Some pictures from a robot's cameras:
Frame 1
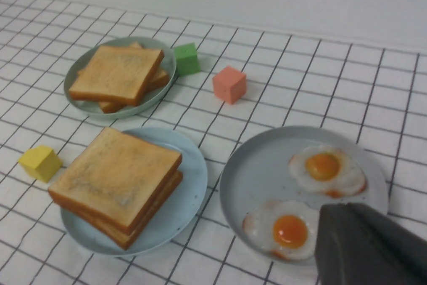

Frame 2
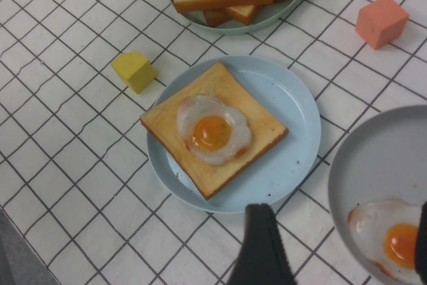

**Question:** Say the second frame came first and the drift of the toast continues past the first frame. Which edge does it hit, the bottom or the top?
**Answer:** the bottom

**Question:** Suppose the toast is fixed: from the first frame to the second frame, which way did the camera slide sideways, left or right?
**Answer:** left

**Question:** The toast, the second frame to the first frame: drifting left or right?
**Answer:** left

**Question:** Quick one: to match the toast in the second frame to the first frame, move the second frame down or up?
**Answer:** down

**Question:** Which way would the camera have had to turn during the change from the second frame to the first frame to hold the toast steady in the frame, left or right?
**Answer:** left

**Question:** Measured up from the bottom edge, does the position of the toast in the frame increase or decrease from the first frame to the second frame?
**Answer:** increase

